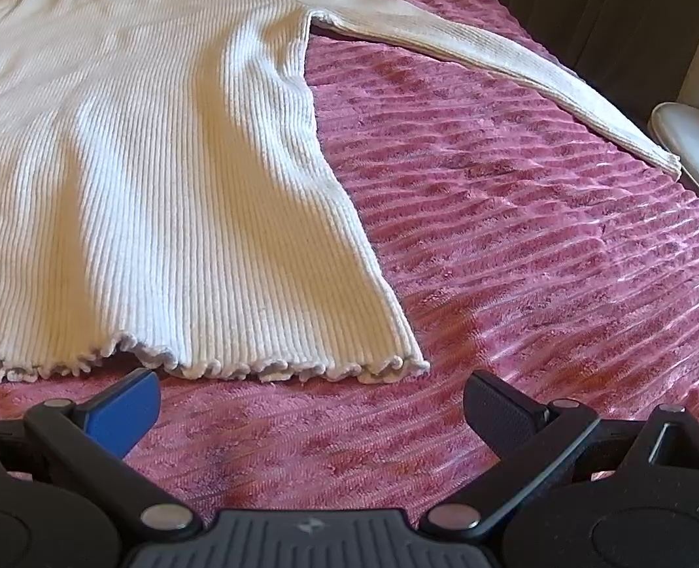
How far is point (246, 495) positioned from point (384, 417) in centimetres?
7.8

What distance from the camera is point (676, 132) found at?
1.903 ft

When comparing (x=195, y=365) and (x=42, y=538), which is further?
(x=195, y=365)

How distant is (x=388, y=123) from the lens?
0.357 metres

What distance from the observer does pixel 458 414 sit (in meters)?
0.248

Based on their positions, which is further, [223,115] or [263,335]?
[223,115]

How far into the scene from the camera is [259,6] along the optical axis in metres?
0.423

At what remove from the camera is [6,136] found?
0.291m

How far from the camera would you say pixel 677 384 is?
0.256 m

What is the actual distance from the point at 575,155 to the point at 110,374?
39.4 centimetres

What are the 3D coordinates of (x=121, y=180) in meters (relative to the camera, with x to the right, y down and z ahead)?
(-0.147, -0.067, 0.290)

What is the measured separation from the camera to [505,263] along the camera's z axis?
29.8cm

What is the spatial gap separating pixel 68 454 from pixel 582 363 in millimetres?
271

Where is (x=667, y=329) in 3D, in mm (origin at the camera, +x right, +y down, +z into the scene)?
(216, 33, 280)

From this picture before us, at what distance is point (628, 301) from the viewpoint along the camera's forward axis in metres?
0.292

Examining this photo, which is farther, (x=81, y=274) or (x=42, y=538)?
(x=81, y=274)

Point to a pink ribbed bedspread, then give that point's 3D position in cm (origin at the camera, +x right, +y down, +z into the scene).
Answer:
(533, 244), at (12.3, -2.6, 31.1)

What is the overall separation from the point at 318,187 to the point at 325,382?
4.82 inches
